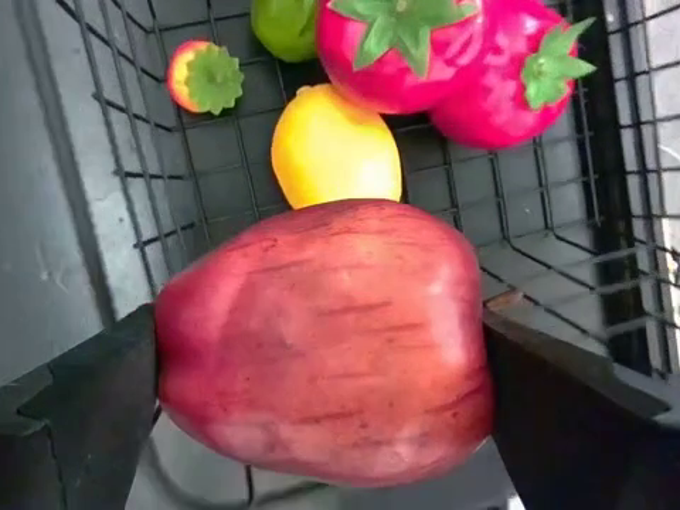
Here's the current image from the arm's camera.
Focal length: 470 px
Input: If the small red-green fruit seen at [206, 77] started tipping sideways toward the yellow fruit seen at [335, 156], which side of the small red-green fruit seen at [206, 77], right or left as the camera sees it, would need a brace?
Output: Right
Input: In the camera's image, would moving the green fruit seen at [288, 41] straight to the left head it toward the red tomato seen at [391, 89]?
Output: No
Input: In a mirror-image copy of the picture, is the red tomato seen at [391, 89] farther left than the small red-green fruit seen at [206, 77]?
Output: Yes
